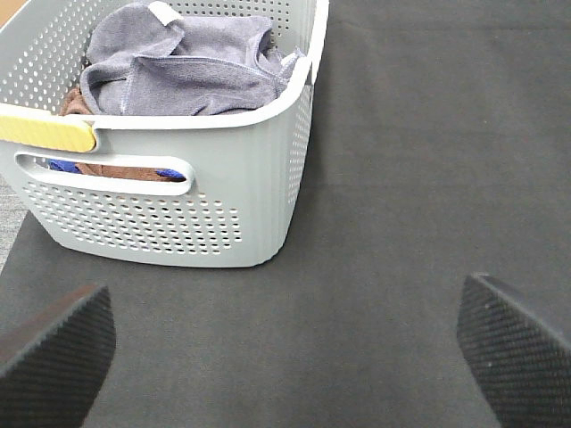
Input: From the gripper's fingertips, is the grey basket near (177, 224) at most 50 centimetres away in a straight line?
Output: Yep
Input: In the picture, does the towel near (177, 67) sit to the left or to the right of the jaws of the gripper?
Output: Left
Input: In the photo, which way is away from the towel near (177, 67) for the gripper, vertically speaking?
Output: Down
